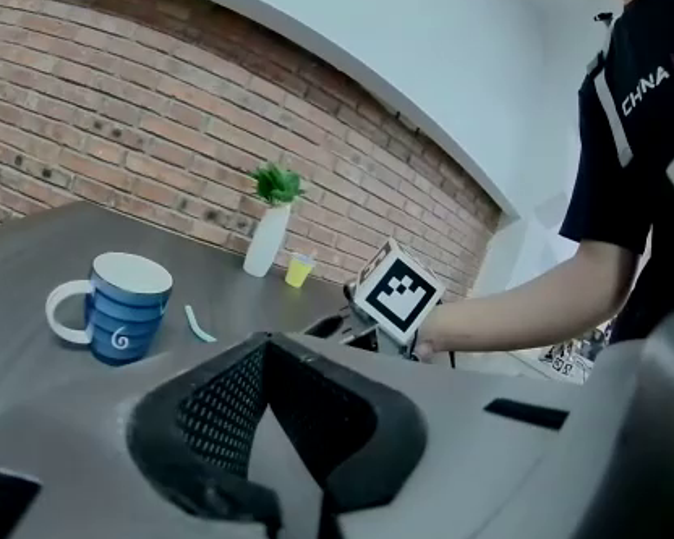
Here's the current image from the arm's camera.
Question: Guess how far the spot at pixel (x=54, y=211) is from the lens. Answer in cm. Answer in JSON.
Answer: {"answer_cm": 28.8}

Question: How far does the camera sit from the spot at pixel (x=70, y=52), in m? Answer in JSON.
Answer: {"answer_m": 0.233}

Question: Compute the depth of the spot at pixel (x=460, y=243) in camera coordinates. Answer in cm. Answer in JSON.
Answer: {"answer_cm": 133.5}

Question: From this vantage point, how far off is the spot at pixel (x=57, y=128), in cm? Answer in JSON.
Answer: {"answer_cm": 30.7}

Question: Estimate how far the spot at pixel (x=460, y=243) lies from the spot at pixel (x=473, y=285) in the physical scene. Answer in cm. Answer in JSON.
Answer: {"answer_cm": 40.4}

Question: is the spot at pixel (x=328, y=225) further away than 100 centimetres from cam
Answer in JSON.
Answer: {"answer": false}

